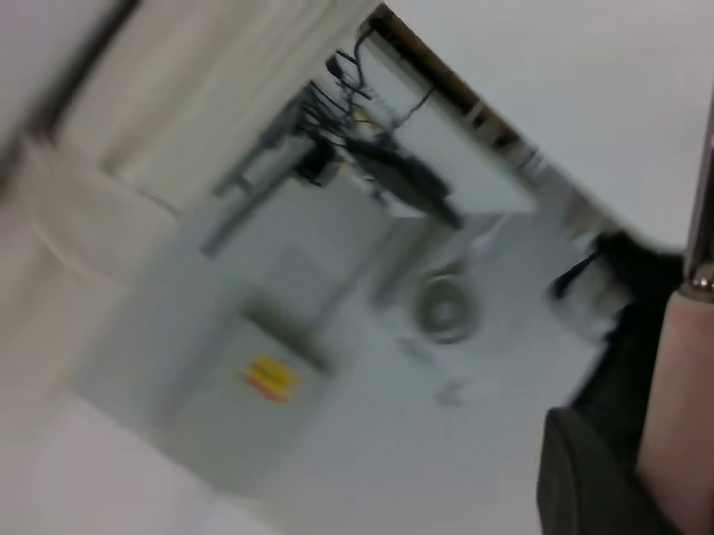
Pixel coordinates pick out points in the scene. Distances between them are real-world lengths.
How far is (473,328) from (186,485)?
1.554 m

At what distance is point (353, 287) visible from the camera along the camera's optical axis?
318.4cm

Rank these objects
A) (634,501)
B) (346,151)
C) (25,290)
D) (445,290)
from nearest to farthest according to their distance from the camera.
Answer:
1. (634,501)
2. (25,290)
3. (346,151)
4. (445,290)

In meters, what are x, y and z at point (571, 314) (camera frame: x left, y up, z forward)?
(-0.984, -0.186, 3.041)

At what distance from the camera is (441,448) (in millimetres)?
3294

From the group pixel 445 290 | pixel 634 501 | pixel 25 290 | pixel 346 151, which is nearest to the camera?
pixel 634 501

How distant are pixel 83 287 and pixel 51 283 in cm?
3.1

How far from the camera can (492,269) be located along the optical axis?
315.1 cm

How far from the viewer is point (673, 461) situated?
0.386ft

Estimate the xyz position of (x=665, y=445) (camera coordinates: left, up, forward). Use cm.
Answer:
(-5.5, -3.0, 12.0)

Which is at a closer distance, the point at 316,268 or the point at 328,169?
the point at 328,169

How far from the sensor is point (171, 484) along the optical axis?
325.5cm

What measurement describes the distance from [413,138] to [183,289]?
1988mm

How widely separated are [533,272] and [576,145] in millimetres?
2574

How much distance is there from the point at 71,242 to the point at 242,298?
8.072ft

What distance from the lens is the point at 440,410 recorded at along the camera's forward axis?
3270 mm

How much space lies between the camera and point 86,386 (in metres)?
3.177

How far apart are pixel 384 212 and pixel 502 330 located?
2.591 feet

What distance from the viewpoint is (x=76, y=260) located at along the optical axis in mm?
720

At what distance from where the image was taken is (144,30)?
2.296ft

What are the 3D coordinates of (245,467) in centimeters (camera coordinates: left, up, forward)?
(50.2, -93.1, 325.8)

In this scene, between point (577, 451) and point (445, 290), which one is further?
point (445, 290)
